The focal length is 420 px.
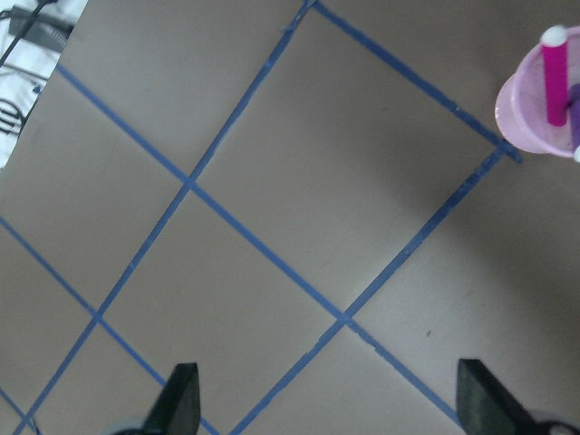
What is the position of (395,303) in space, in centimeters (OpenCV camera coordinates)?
(10.8, 9.2, 44.7)

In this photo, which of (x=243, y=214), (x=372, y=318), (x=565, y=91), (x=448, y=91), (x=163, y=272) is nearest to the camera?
(x=565, y=91)

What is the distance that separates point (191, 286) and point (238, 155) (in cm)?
17.4

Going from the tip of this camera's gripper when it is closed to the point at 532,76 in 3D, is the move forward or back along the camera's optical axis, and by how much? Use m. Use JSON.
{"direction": "forward", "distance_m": 0.160}

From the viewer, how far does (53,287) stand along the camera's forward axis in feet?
1.92

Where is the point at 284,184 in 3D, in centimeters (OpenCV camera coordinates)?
(-1.1, -3.6, 46.7)

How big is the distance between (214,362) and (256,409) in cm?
7.7

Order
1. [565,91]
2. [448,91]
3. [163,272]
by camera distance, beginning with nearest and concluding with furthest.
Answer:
1. [565,91]
2. [448,91]
3. [163,272]

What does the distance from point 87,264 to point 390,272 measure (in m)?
0.40

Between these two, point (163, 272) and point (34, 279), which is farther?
point (34, 279)

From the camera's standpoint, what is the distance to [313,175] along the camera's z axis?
1.494 feet

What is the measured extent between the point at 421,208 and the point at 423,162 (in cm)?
4.7

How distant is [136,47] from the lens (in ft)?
1.63

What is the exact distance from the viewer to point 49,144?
0.55 metres

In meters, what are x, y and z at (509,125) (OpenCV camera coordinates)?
(0.187, -0.079, 0.362)

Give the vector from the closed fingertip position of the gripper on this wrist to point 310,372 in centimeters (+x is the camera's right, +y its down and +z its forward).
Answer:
(0.7, 12.3, 32.6)

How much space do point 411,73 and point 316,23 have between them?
0.11 meters

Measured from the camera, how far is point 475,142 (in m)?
0.41

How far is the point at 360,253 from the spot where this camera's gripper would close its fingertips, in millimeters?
298

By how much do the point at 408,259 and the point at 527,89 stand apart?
0.636 feet

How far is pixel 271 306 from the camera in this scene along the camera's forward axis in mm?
490

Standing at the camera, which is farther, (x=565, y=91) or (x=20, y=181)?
(x=20, y=181)

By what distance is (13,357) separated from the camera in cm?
62.6

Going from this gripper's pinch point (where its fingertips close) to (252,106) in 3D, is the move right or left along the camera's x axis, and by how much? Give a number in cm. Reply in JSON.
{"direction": "left", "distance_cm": 5.8}

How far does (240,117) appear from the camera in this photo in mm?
471

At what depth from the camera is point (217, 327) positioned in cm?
51.5
